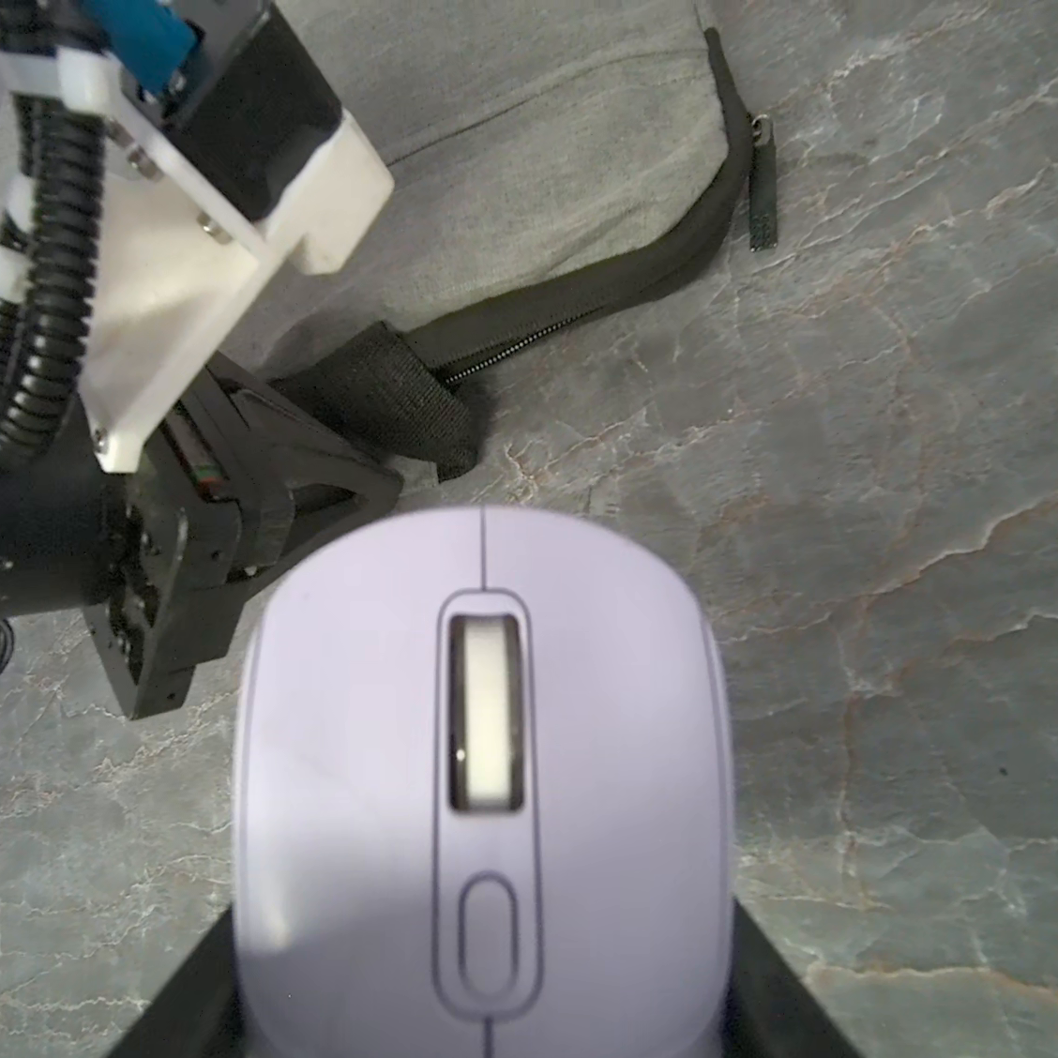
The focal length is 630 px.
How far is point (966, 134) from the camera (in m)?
0.179
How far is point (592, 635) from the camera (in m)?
0.070
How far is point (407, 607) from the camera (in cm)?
7.1
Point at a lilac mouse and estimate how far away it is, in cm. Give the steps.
Pixel: (482, 797)
Opposite edges: (234, 816), (732, 816)
Apparent span = 732 - 234 = 498 px
Real span ≈ 5.4 cm
Depth = focal length * real span / apparent span = 630 * 5.4 / 498 = 6.8 cm
